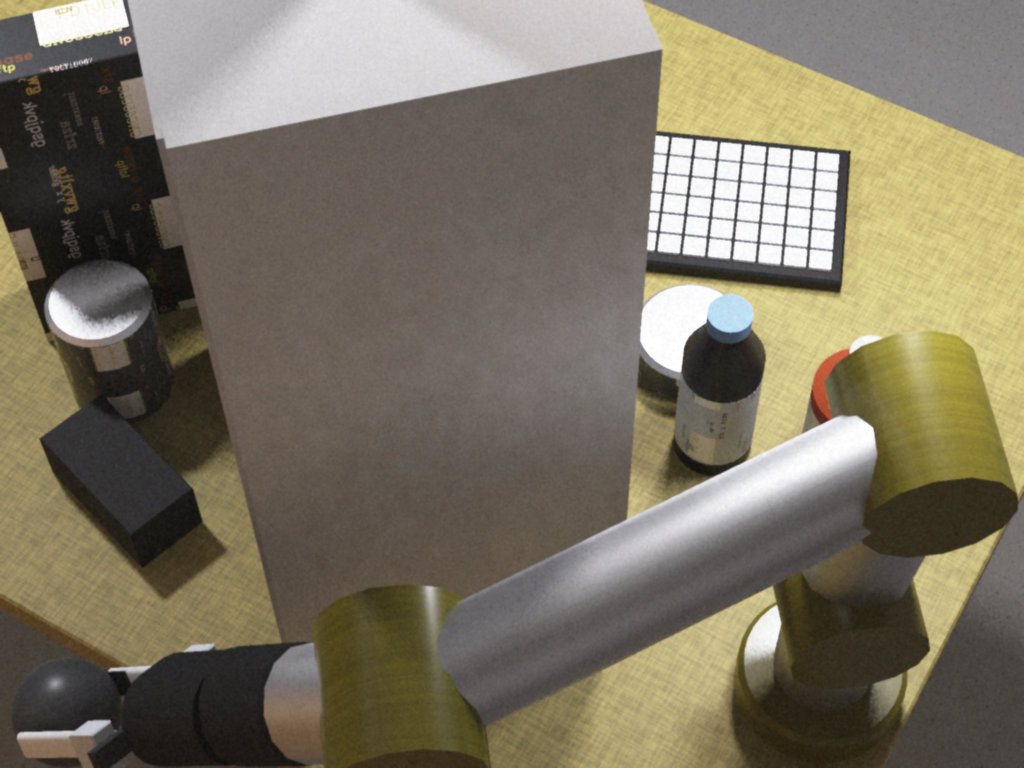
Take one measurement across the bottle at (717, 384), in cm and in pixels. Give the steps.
Physical size ≈ 5.4 cm
Opposite edges: (680, 379), (760, 390)
Size in the image = √((760 - 680)² + (390 - 379)²) = 81 px
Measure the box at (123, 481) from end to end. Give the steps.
Physical size ≈ 11.5 cm
Opposite edges: (66, 420), (178, 540)
Size in the image = √((178 - 66)² + (540 - 420)²) = 164 px
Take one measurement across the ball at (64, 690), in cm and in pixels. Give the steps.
Physical size ≈ 4.5 cm
Opposite edges: (63, 658), (67, 730)
Size in the image = √((67 - 63)² + (730 - 658)²) = 72 px
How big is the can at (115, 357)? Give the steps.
Physical size ≈ 12.5 cm
Opposite edges: (84, 263), (137, 422)
Size in the image = √((137 - 84)² + (422 - 263)²) = 168 px
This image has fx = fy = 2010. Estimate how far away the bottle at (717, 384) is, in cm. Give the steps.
Distance = focal length × physical size / size in the image = 2010 × 5.4 / 81 = 134.0 cm
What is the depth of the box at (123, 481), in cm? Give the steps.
Distance = focal length × physical size / size in the image = 2010 × 11.5 / 164 = 140.9 cm
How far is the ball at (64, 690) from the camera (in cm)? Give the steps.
Distance = focal length × physical size / size in the image = 2010 × 4.5 / 72 = 125.6 cm
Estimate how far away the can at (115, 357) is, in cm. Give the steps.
Distance = focal length × physical size / size in the image = 2010 × 12.5 / 168 = 149.6 cm
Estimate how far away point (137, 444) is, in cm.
139.3
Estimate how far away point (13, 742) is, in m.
2.031
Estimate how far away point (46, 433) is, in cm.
139.9
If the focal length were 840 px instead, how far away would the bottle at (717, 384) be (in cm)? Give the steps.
Distance = focal length × physical size / size in the image = 840 × 5.4 / 81 = 56.0 cm
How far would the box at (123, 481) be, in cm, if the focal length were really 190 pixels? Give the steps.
Distance = focal length × physical size / size in the image = 190 × 11.5 / 164 = 13.3 cm
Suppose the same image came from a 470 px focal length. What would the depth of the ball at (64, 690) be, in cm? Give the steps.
Distance = focal length × physical size / size in the image = 470 × 4.5 / 72 = 29.4 cm
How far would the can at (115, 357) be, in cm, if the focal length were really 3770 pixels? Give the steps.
Distance = focal length × physical size / size in the image = 3770 × 12.5 / 168 = 280.5 cm
